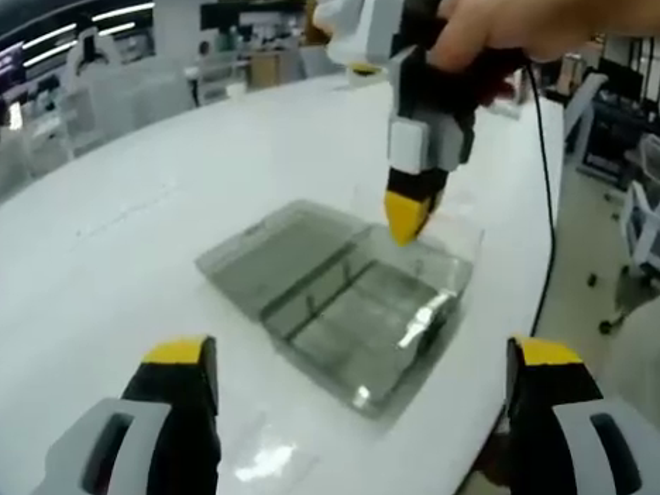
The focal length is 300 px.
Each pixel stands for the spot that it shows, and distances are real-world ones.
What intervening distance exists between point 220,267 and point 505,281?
31.4cm

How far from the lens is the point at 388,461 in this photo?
0.175 m

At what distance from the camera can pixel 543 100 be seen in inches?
45.43

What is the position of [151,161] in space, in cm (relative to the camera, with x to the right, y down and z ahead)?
(-43.3, -19.0, 60.6)

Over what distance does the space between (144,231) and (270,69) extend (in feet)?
13.200

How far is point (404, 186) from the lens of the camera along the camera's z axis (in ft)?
0.609

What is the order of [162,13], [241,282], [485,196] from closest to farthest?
[241,282] → [485,196] → [162,13]

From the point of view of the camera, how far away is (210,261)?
0.308m

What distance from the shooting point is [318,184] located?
0.478 meters

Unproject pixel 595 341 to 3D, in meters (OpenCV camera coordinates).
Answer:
(1.149, 0.471, 0.888)

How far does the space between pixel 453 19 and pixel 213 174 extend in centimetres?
49.6

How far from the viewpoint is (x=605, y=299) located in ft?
3.397

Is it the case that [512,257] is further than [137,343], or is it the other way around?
[512,257]

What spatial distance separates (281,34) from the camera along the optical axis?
398.4 centimetres

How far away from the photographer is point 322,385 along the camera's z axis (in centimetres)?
22.9

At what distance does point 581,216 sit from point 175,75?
8.565 ft

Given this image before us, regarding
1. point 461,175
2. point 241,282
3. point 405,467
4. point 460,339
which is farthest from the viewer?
point 461,175

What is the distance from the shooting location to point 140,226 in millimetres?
408

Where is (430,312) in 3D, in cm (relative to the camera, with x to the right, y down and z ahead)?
(9.7, 6.5, 27.7)

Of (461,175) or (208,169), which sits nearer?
(461,175)

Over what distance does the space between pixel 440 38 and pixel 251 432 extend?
0.299m

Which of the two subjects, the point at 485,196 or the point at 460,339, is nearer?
the point at 460,339

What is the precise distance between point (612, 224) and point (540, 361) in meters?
2.447
